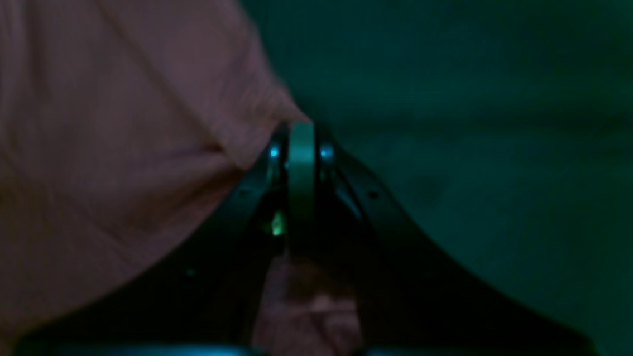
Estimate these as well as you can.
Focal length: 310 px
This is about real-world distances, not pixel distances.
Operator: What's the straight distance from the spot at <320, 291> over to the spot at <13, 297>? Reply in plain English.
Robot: distance from the spot at <320, 291> to the spot at <13, 297> is roughly 0.141 m
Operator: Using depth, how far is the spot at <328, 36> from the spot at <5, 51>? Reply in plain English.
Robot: The spot at <5, 51> lies at a distance from the spot at <328, 36> of about 0.138 m.
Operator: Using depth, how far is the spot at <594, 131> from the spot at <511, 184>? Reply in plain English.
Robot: The actual distance between the spot at <594, 131> and the spot at <511, 184> is close to 0.042 m.
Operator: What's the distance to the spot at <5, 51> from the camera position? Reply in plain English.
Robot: The z-distance from the camera to the spot at <5, 51> is 0.123 m.
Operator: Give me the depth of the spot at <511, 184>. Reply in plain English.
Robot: The spot at <511, 184> has a depth from the camera of 0.136 m.
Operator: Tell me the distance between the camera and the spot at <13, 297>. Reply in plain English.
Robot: The picture puts the spot at <13, 297> at a depth of 0.135 m.
